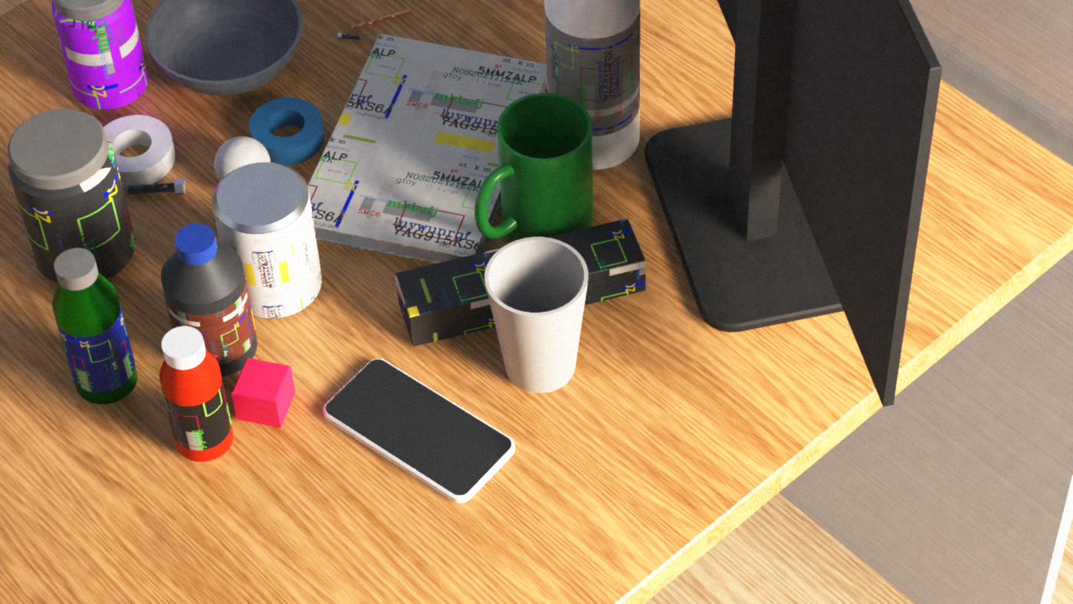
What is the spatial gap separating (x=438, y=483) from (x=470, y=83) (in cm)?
41.0

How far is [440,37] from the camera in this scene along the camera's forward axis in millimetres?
2065

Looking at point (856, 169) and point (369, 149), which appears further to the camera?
point (369, 149)

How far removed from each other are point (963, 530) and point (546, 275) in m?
0.832

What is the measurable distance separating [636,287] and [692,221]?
8.2 cm

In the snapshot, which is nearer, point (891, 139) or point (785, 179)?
point (891, 139)

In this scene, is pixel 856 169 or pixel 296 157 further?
pixel 296 157

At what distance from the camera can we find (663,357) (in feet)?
6.000

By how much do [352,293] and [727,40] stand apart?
0.420 metres

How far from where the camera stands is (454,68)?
2.017 meters

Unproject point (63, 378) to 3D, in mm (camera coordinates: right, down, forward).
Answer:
(-367, 59, 1833)

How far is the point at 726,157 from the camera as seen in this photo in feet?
6.394

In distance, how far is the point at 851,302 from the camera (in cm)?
170.7

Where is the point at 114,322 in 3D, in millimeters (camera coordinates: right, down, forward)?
(-315, 15, 1759)

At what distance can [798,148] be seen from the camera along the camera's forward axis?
5.821ft

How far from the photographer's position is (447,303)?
1.821m

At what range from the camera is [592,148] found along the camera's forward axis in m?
1.938

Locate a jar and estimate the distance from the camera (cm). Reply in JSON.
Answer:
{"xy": [70, 191], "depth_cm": 180.5}
